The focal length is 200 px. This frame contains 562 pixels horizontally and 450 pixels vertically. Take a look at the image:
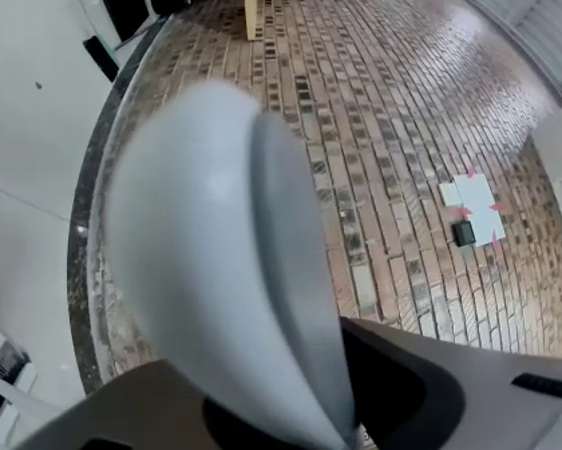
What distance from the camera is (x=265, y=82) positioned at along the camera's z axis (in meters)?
0.74

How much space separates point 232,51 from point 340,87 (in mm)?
564

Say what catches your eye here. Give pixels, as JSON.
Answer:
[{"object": "grey handle", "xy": [221, 261]}]

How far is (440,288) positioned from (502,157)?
2.704ft

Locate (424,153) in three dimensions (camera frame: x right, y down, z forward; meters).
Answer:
(0.540, -0.282, 0.622)

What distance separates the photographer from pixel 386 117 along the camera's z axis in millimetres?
672

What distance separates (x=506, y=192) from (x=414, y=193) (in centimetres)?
56.3

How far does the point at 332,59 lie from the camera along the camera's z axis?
0.78m

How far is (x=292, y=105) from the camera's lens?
0.70 meters

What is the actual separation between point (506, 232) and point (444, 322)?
0.51 m

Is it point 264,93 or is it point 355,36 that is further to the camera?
point 355,36

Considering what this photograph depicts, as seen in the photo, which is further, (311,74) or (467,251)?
(311,74)

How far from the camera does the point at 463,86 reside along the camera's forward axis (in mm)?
744

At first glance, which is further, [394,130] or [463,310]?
[394,130]

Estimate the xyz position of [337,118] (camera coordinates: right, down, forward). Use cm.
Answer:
(19.6, -39.7, 67.3)

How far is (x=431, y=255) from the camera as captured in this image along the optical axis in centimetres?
52.2

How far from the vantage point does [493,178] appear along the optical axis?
577 millimetres

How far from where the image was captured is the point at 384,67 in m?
0.76
